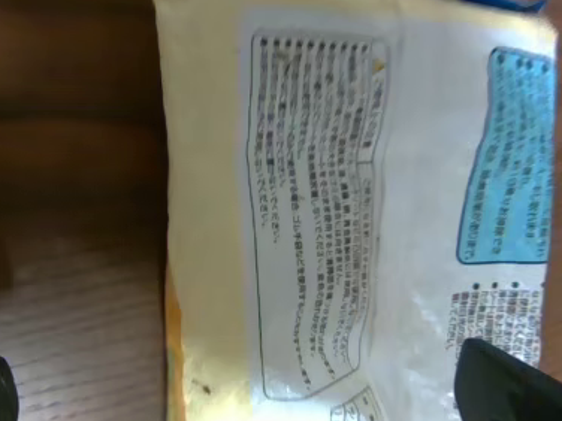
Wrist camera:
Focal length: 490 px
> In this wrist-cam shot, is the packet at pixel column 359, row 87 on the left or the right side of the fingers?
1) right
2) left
1
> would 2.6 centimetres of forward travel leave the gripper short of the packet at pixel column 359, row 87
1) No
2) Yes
2
